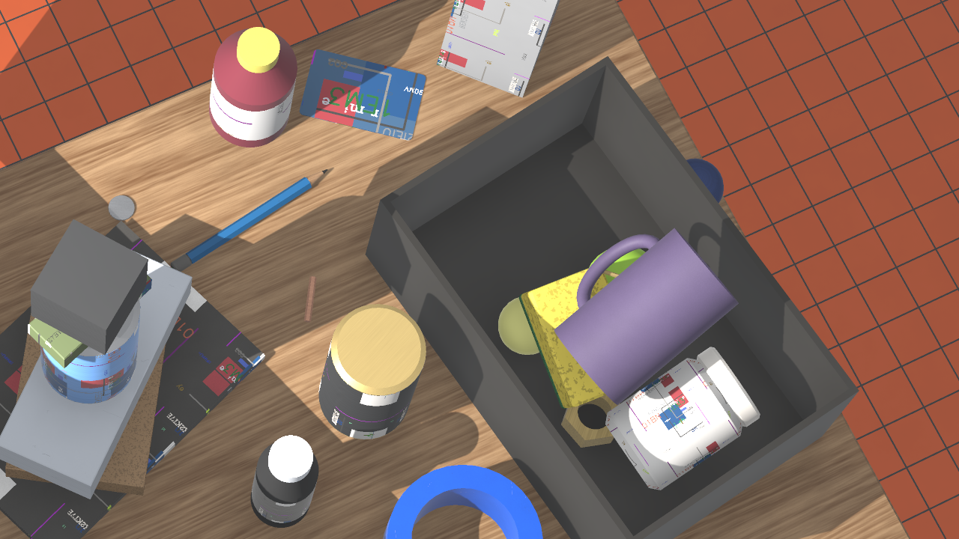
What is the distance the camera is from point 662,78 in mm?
3431

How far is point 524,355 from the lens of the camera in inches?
94.84

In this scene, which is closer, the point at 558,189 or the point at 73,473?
the point at 73,473

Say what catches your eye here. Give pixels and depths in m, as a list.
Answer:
- bottle (252,87): 2.347 m

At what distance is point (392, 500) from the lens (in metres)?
2.37

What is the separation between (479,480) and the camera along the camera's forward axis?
7.637ft

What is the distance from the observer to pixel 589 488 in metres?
2.26

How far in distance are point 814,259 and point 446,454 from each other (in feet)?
3.55

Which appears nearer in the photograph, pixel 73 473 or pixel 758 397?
pixel 73 473

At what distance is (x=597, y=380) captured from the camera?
7.431 feet

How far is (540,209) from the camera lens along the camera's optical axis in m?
2.45

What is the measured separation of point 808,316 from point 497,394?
1.09 m

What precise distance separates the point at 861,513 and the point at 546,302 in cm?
28.5

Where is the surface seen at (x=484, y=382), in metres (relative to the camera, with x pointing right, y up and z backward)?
(0.003, -0.080, -2.340)

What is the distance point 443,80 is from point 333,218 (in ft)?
0.46

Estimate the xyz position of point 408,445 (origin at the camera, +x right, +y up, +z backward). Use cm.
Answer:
(-5.1, -12.7, -238.0)

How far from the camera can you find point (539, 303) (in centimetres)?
233.6
